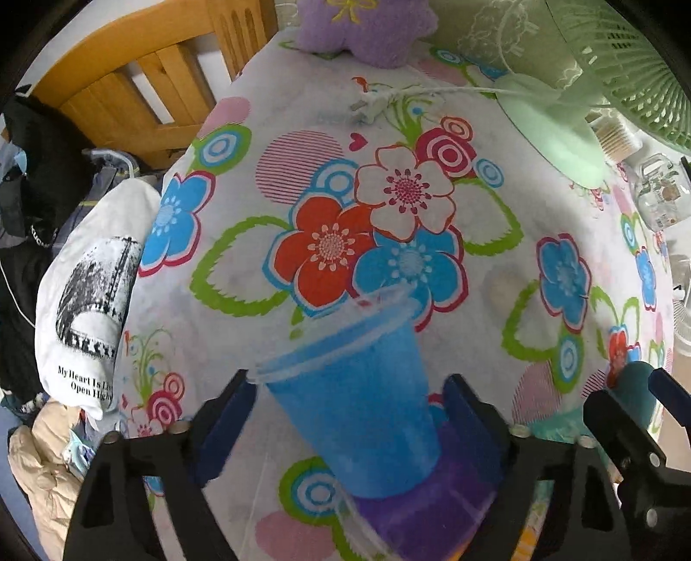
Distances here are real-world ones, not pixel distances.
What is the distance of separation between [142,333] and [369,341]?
15.6 cm

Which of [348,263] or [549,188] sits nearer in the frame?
[348,263]

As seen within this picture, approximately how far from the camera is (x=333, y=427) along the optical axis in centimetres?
8.5

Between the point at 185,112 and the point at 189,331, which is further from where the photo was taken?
the point at 185,112

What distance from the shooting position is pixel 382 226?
0.158 m

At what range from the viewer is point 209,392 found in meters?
0.137

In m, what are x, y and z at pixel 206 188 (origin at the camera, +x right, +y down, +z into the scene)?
(-0.100, -0.079, 0.156)

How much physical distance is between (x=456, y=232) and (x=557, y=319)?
107 millimetres

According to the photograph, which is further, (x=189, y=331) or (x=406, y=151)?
(x=406, y=151)

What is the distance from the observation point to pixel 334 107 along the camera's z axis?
0.171 meters

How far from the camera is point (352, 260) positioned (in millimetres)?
154

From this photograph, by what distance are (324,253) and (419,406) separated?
10.0cm

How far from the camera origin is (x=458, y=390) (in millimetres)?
95

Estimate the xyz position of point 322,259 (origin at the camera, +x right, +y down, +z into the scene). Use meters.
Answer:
(-0.015, -0.024, 0.153)

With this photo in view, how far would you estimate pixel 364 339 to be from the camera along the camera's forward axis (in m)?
0.082

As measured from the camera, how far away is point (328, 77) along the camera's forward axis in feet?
0.583

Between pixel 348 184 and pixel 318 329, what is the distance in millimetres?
94

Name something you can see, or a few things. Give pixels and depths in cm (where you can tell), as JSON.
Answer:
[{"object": "purple cup", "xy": [432, 513], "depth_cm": 7.9}, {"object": "blue cup", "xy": [358, 397], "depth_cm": 8.2}, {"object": "wooden chair", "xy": [142, 77]}]
